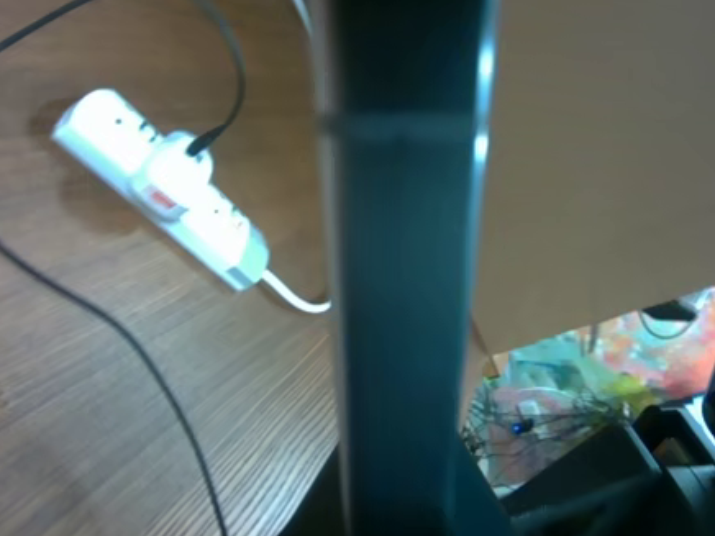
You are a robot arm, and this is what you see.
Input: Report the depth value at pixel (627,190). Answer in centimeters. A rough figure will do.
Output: The depth is 83 cm.
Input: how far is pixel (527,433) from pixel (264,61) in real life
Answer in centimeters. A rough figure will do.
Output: approx 236 cm
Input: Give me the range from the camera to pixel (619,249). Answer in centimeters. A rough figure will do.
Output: Maybe 87 cm.
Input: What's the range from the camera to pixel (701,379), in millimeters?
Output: The depth is 2284 mm.
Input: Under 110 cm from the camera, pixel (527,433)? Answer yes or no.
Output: No
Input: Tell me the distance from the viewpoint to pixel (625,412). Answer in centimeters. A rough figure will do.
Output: Its depth is about 238 cm.
